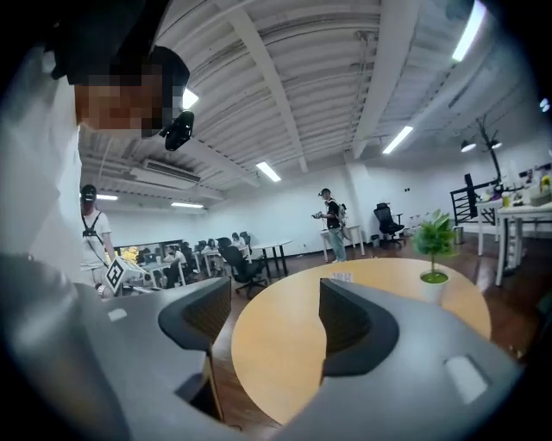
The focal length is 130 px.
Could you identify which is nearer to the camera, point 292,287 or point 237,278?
point 292,287

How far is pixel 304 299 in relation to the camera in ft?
1.88

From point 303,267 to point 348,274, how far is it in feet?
8.05

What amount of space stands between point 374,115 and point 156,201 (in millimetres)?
6394

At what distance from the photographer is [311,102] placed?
1739 mm

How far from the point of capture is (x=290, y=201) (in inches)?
169.12

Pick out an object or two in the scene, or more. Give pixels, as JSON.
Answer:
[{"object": "card stand", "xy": [342, 278]}]

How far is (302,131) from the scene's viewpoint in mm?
2483

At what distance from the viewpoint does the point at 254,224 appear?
461.9 centimetres

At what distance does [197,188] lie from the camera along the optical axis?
3960 mm

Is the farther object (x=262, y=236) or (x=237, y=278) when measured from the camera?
(x=262, y=236)

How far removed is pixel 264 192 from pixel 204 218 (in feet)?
9.96

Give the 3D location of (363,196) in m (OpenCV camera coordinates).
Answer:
(2.646, -0.639, 3.402)

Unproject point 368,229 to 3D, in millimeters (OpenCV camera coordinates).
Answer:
(2759, 332, 3319)

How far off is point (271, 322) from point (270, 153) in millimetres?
3463

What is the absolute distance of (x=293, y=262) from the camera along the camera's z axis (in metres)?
3.59

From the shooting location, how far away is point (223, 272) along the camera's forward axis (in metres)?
3.91

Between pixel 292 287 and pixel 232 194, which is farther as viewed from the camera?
pixel 232 194
